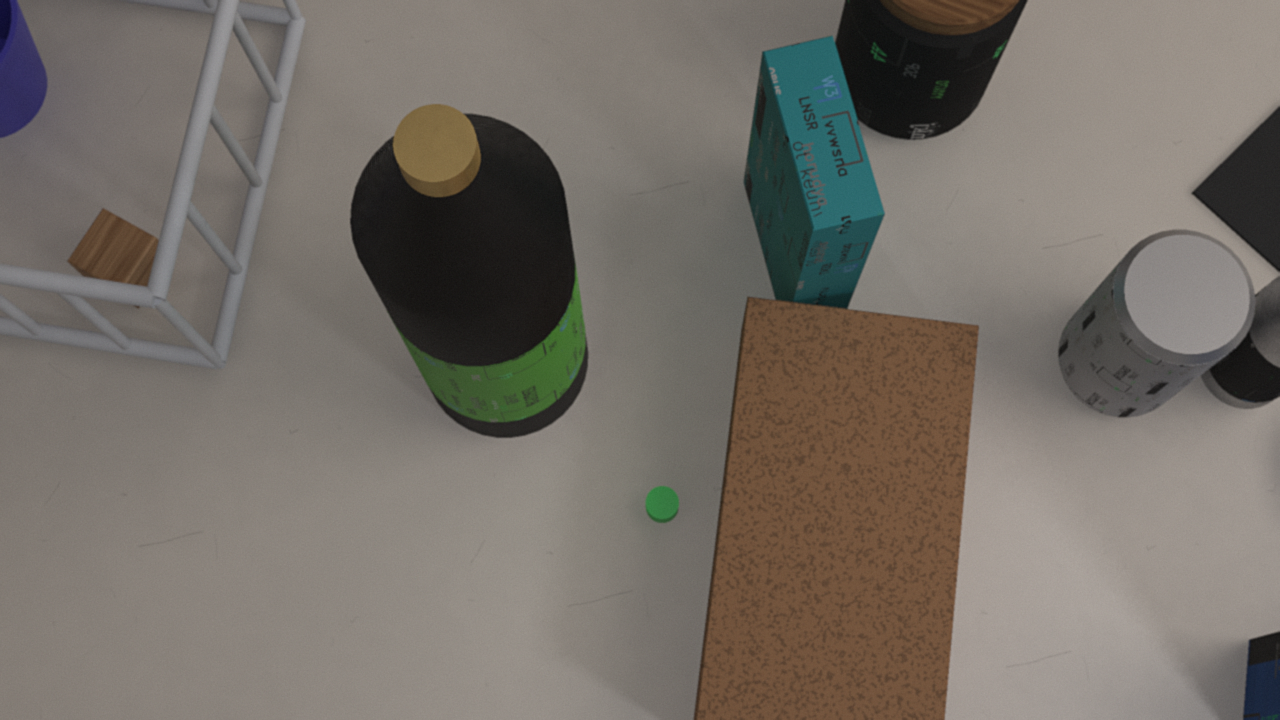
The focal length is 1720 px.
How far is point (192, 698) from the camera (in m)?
0.877
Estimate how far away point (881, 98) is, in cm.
90.3
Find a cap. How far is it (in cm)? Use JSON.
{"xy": [662, 504], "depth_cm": 88.6}
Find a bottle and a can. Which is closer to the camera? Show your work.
Bottle: at (475, 267), depth ≈ 66.4 cm
Can: at (1156, 323), depth ≈ 79.5 cm
Comparison: 66.4 < 79.5
Closer: bottle
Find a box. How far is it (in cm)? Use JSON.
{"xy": [810, 177], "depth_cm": 76.2}
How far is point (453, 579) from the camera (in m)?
0.891
